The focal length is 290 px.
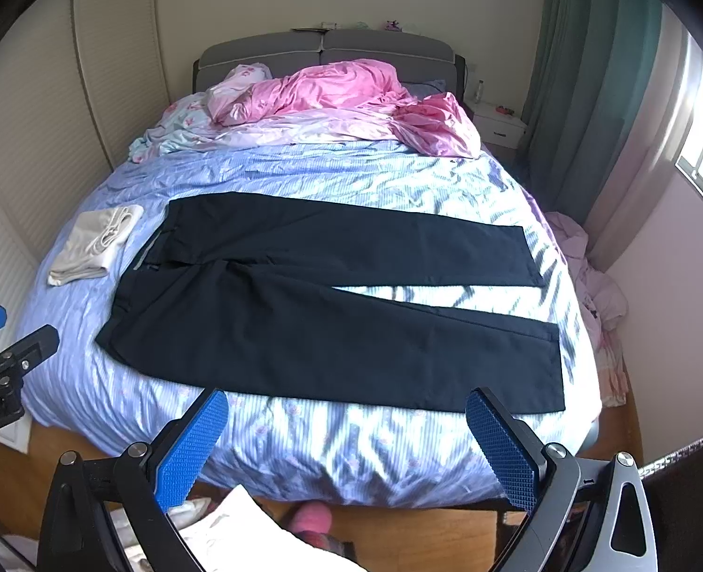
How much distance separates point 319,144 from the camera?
85.2 centimetres

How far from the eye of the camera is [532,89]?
151.1 cm

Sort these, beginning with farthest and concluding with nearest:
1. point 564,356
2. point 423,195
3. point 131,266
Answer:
point 423,195, point 131,266, point 564,356

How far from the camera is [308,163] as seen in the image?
2.496 ft

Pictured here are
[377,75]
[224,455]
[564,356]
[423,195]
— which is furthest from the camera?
[377,75]

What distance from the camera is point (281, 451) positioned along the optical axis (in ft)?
1.307

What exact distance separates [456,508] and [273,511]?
1.939 ft

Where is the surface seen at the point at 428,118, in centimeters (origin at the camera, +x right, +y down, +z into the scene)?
(25.5, -55.5, 81.8)

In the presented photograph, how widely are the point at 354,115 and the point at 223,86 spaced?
688mm

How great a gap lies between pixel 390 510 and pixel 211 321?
0.766 m

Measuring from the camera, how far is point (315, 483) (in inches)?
17.70

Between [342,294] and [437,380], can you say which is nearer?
[437,380]

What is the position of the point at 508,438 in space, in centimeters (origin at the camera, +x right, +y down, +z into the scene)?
(5.2, 4.9, 7.5)

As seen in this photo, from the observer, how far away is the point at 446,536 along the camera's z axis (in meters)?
0.627

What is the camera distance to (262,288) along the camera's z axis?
500 mm

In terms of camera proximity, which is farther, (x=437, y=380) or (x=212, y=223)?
(x=212, y=223)

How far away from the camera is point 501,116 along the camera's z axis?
169.9cm

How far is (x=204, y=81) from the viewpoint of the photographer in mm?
1478

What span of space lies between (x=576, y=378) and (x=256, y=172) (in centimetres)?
93.6

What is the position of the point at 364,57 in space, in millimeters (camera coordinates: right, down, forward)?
(94, -1488, 1447)

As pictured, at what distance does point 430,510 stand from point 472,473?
0.466m

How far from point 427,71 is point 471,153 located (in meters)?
1.142
